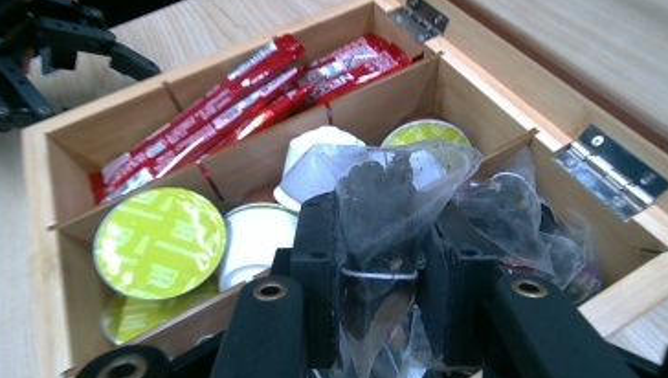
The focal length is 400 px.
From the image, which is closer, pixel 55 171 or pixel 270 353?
pixel 270 353

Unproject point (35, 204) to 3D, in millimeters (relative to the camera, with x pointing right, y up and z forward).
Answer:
(-139, -7, 187)

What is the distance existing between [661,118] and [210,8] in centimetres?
40.4

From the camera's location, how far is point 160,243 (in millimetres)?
171

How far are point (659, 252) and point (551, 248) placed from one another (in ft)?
0.122

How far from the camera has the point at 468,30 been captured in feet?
0.692

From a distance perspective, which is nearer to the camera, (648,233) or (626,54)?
(648,233)

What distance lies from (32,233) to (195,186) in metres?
0.072

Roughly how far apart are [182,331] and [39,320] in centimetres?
5.6

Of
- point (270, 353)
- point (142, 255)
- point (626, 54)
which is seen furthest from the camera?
point (626, 54)

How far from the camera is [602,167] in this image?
16.3 centimetres

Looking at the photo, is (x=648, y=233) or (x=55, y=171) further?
(x=55, y=171)

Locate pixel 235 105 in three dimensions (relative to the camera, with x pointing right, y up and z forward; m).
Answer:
(-0.054, 0.046, 0.223)

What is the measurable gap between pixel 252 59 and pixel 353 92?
68mm

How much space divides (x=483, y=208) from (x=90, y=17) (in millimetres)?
329

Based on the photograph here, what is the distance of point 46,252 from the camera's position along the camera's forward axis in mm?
170

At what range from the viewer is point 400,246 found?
8.8 cm

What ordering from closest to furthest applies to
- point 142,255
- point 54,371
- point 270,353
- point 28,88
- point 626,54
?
point 270,353
point 54,371
point 142,255
point 28,88
point 626,54

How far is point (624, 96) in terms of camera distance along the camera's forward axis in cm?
28.2

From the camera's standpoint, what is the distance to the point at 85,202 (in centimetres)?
22.1

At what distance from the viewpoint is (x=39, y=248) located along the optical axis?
0.565ft

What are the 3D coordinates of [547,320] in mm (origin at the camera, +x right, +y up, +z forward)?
(33, -20, 61)

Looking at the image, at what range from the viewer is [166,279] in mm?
165
